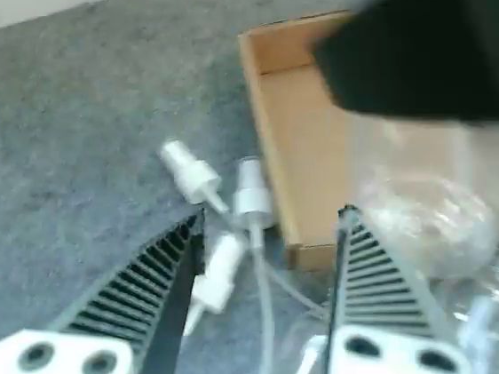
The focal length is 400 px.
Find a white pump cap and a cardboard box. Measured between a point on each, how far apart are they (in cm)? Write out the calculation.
White pump cap: pixel (195, 179), depth ≈ 24.0 cm
Cardboard box: pixel (302, 130), depth ≈ 26.6 cm
Offset in the image plane ≈ 7.6 cm
Depth offset = 26.6 − 24.0 = 2.6 cm
Total distance = √(offset in the image plane² + depth offset²) = √(7.6² + 2.6²) = 8.0 cm
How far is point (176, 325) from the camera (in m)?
0.103
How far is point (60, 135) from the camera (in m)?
0.294
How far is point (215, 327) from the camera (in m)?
0.212
